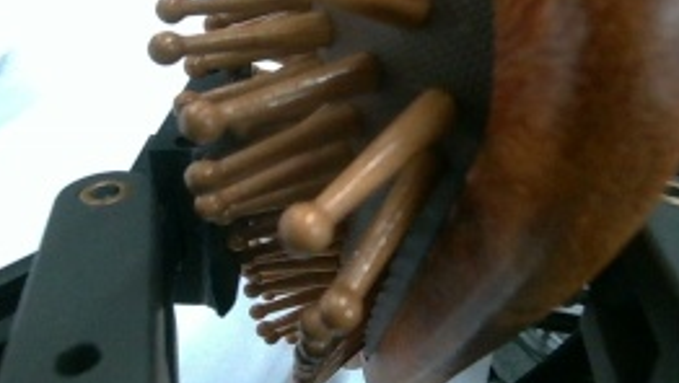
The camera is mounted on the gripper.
The surface at (x=462, y=304) lies at roughly 0.073 m from the camera.
Between the surface at (x=351, y=182) and the surface at (x=234, y=213), the one closer to the camera is the surface at (x=351, y=182).
The surface at (x=104, y=115) sits 0.268 m from the camera.
In camera coordinates, the surface at (x=672, y=151) has a depth of 0.050 m.
